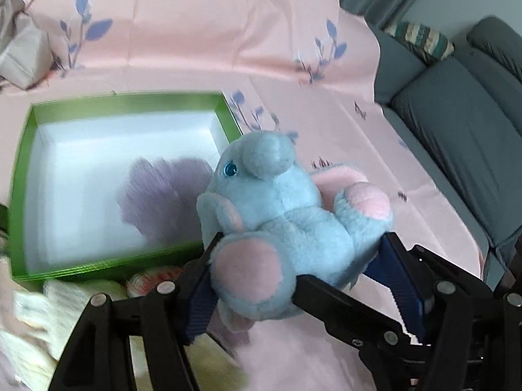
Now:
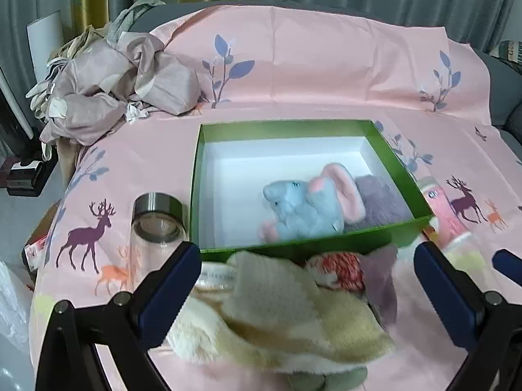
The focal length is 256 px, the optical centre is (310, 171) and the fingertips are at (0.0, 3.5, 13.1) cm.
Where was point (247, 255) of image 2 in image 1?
[56, 284]
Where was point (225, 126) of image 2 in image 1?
[60, 105]
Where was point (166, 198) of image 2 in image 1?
out of view
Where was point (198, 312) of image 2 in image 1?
[30, 354]
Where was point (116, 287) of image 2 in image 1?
out of view
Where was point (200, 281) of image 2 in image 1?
[24, 316]
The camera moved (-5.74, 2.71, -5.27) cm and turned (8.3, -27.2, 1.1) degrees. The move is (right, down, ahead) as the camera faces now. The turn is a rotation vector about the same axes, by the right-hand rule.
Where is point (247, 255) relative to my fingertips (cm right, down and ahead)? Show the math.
Match in image 1: (56, 284)
Lens distortion: too large to triangulate
Depth ≈ 18.8 cm
Right of the camera ≈ -4.9 cm
Down from the camera ≈ 6.5 cm
From the fingertips = (right, down, depth) - fingertips = (-4.9, 6.5, 18.8) - (0.0, 3.5, 13.1) = (-4.9, 3.0, 5.7) cm
Between the fingers? no
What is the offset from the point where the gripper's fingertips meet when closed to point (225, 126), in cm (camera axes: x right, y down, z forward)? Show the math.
Match in image 1: (60, 105)
Lens distortion: too large to triangulate
Depth ≈ 34.0 cm
Right of the camera ≈ -11.9 cm
Down from the camera ≈ -6.3 cm
From the fingertips = (right, down, depth) - fingertips = (-11.9, -6.3, 34.0) - (0.0, 3.5, 13.1) = (-11.9, -9.8, 20.9) cm
Between the fingers? no
